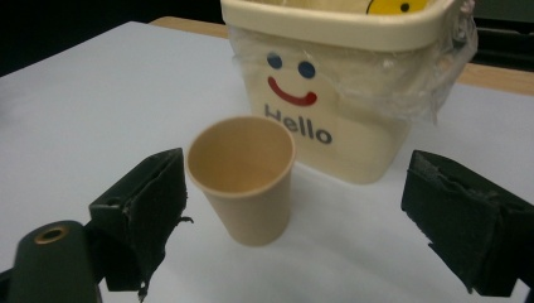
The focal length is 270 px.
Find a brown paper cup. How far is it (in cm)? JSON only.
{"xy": [242, 152], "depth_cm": 22.3}
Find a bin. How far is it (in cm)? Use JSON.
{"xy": [350, 65], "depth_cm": 16.6}
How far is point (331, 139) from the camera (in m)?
0.223
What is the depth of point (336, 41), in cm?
16.0
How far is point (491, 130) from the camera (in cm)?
27.5
